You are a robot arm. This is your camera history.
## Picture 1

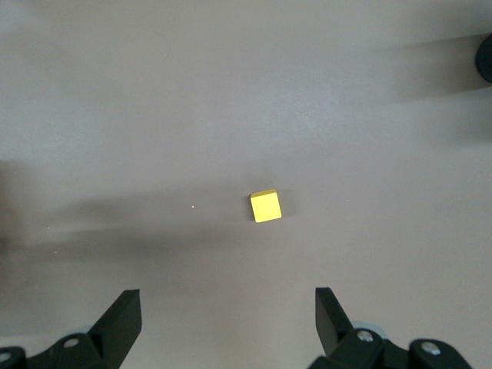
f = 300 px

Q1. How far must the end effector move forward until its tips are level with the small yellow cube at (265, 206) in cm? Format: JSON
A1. {"value_cm": 38.8}

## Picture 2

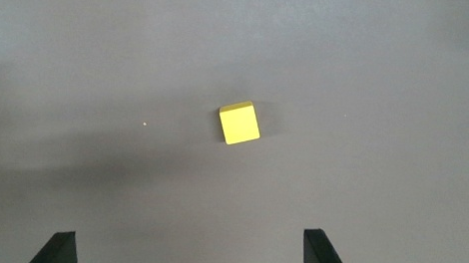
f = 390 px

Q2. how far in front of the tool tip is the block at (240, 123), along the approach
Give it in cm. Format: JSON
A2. {"value_cm": 38.8}

